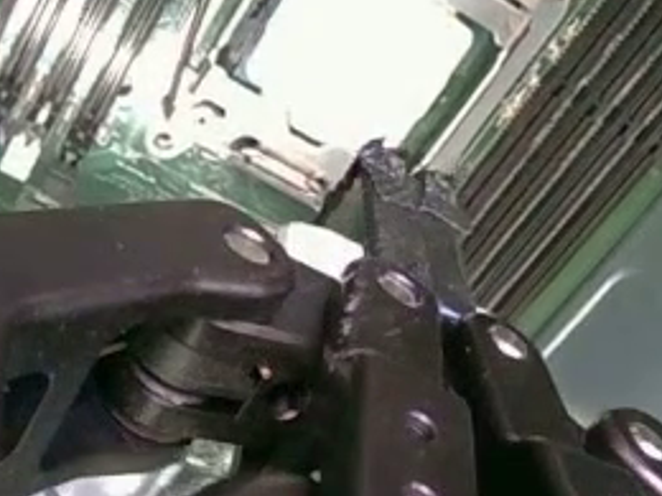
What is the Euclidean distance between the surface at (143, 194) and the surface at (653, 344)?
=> 13.4 centimeters
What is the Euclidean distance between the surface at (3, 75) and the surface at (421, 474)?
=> 18.9 centimeters
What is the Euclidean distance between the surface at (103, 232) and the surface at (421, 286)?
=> 4.5 centimeters
